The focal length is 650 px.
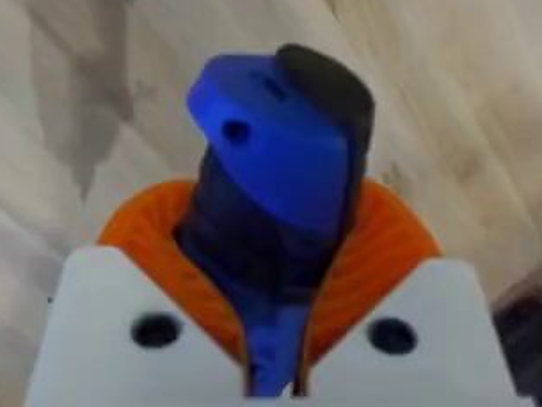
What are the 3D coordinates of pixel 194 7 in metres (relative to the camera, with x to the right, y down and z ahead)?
(-0.044, -0.112, 0.362)

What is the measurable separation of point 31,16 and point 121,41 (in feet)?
0.163

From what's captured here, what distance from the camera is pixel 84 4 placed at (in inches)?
13.47

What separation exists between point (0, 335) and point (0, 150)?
0.443 feet

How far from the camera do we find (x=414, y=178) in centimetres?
47.9

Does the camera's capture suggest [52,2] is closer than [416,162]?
Yes

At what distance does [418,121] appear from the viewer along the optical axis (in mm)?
455

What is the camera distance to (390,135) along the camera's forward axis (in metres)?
0.453

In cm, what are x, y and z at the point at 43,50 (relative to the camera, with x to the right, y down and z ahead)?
(-12.4, -8.4, 34.7)

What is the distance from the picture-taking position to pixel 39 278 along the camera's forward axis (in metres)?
0.419

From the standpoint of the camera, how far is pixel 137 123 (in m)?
0.386

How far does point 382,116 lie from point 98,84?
0.191 metres

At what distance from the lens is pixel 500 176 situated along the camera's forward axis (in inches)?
19.89

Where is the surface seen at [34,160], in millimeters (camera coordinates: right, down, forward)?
(-139, -25, 378)

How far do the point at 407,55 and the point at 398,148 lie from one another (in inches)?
2.68

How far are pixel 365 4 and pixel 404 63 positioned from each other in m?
0.052

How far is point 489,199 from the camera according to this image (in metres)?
0.515

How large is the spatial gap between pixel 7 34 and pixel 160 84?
8.8 centimetres

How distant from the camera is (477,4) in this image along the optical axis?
423 mm

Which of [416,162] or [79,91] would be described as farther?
[416,162]
